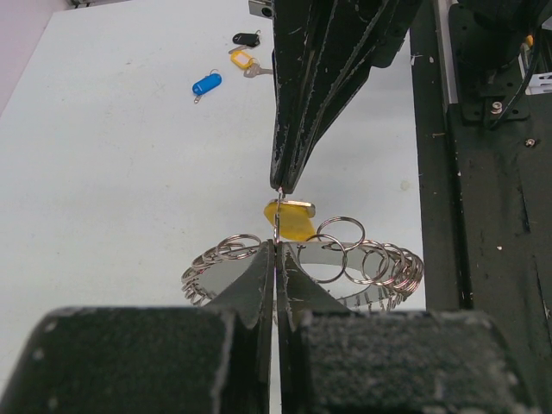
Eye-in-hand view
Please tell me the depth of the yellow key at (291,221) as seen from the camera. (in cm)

Close to 16.7 cm.

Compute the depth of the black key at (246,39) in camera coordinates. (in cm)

Roughly 54.0 cm.

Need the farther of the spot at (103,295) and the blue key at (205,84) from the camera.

I think the blue key at (205,84).

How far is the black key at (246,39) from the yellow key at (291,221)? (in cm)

Looks like 47.0 cm.

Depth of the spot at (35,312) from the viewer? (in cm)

Maybe 43.2 cm.

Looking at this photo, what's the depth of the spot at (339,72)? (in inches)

Its depth is about 5.5 in.

